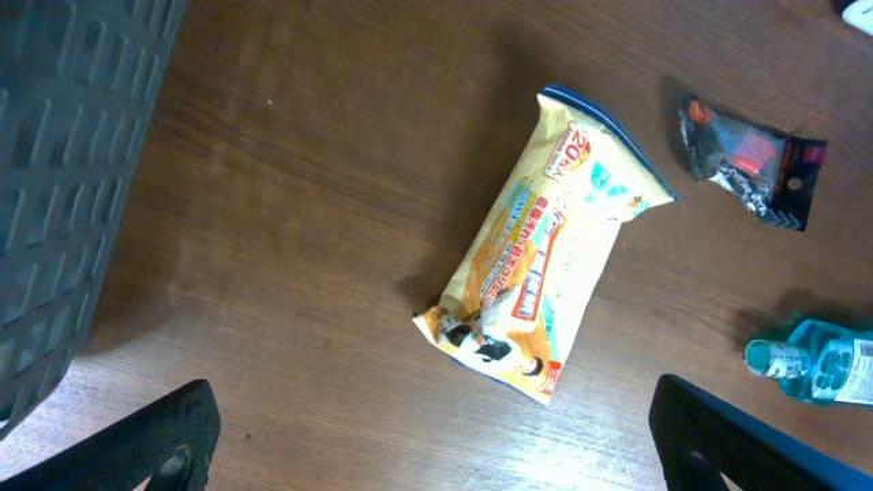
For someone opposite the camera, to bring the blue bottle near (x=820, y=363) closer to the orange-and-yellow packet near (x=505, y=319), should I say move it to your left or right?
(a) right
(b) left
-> a
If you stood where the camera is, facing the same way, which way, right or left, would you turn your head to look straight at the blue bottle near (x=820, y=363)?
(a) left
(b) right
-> b
